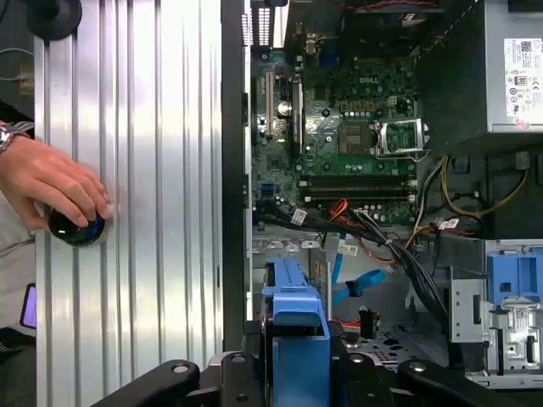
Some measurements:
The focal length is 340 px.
The depth at the round knob at pixel (78, 228) is 42.8 centimeters.
The distance of the point at (173, 97) from the round knob at pixel (78, 228) is about 22.0 centimeters.
Of the two, the ribbed table at pixel (153, 170) and the point at (261, 25), the one nearest the camera is the point at (261, 25).
The distance between the lens and the point at (440, 319) is 35.1 centimeters.
The range from the camera to the point at (172, 295) is 48.0 centimeters.
